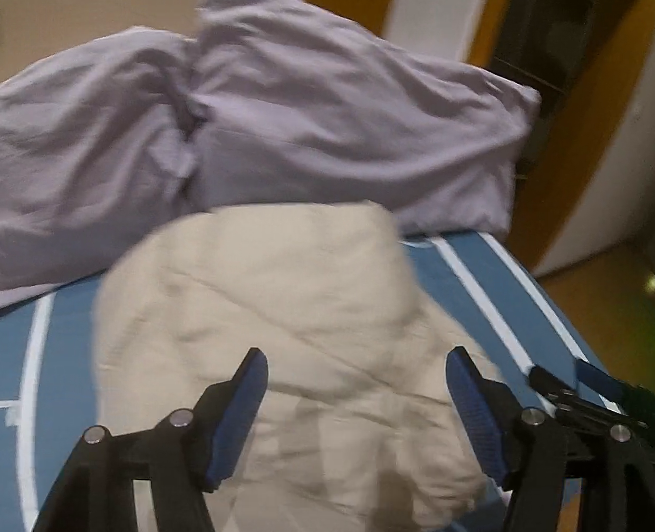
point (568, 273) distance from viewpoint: 177.7 cm
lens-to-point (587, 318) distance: 148.7 cm
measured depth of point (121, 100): 29.6 cm
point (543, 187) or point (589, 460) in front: point (589, 460)
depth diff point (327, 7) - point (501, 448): 31.3 cm
